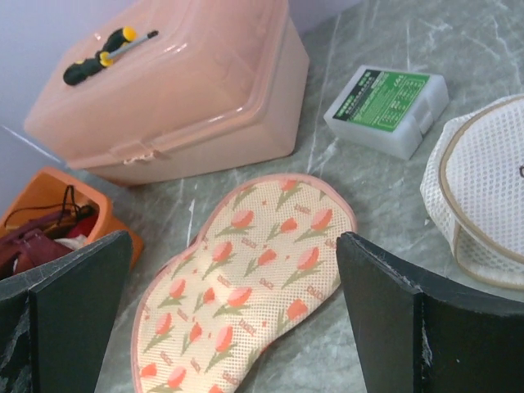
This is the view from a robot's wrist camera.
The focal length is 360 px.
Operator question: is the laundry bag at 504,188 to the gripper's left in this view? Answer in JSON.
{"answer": false}
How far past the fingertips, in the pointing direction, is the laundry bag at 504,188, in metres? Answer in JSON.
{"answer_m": 0.104}
